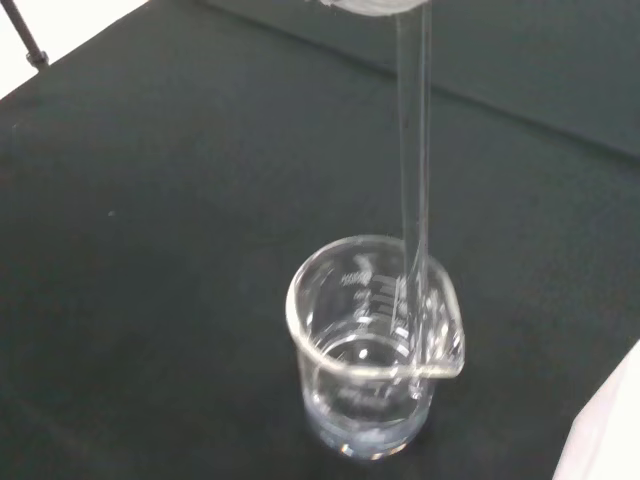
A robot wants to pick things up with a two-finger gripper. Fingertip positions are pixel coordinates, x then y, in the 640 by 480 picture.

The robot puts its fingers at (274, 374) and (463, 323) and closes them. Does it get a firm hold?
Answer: Yes

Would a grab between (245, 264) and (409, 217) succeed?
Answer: No

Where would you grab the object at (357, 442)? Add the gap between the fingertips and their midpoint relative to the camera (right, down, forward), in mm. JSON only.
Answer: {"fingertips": [[268, 328], [476, 347]], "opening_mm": 90, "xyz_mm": [21, 42, 266]}

